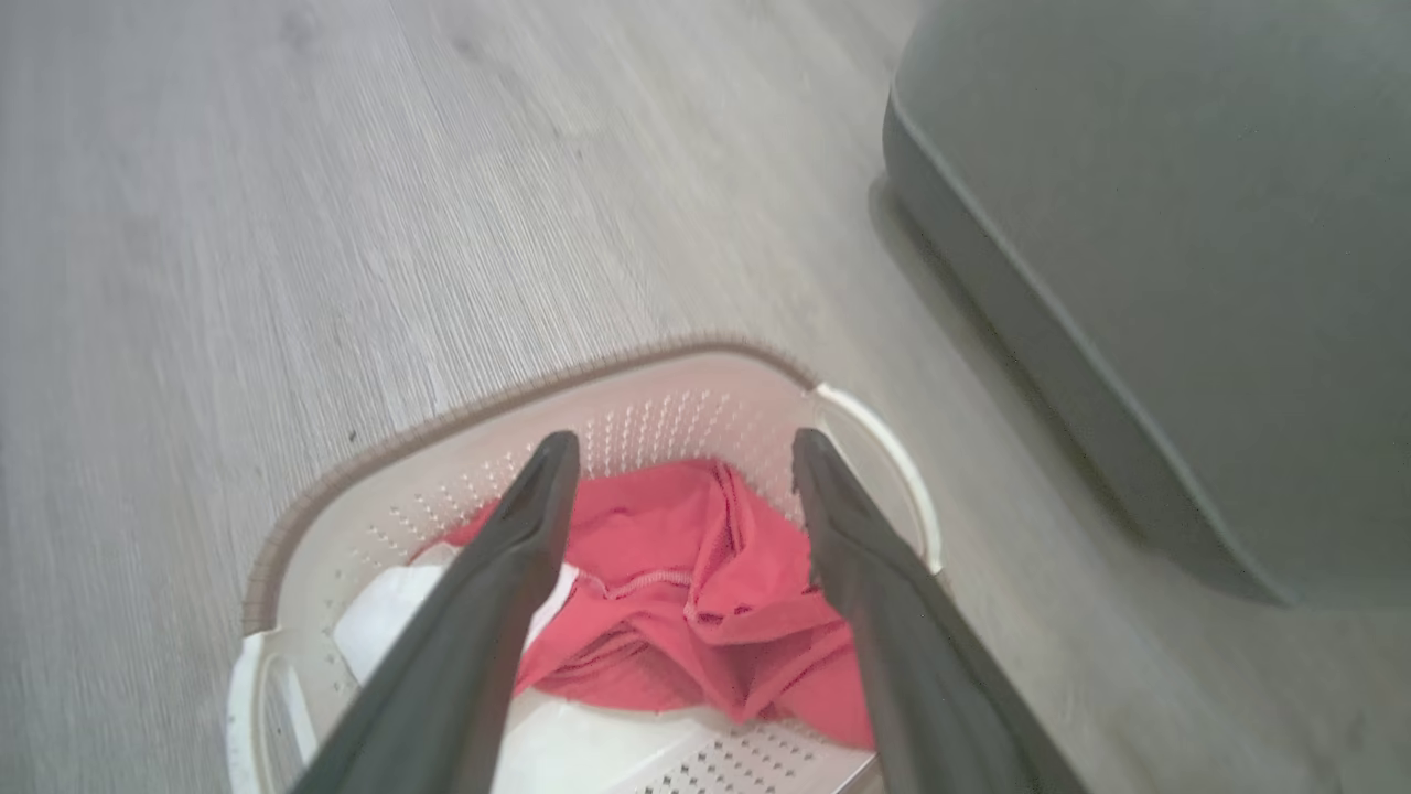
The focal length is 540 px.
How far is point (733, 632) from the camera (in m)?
0.282
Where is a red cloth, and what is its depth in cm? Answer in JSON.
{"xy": [692, 624], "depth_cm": 31.0}
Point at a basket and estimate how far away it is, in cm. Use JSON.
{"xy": [702, 398], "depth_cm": 35.4}
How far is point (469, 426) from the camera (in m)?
0.269
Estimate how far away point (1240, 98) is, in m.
0.301
